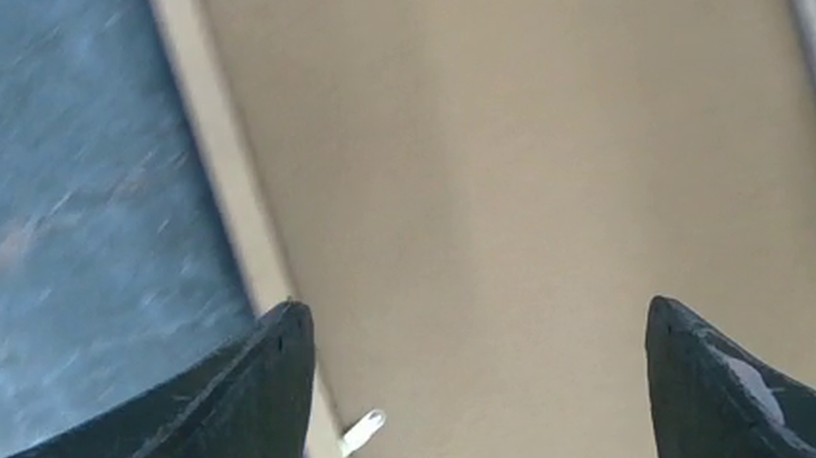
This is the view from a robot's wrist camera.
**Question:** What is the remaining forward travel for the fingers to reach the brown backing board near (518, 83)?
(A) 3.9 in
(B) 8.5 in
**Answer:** (B)

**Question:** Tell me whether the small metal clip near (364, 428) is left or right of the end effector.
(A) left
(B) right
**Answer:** (A)

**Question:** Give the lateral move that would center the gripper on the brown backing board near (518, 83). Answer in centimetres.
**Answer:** Right 1.7 cm.

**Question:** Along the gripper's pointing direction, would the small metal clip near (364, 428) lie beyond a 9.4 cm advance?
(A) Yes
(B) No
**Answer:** (B)

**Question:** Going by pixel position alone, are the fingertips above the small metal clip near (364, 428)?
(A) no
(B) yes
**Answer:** (B)

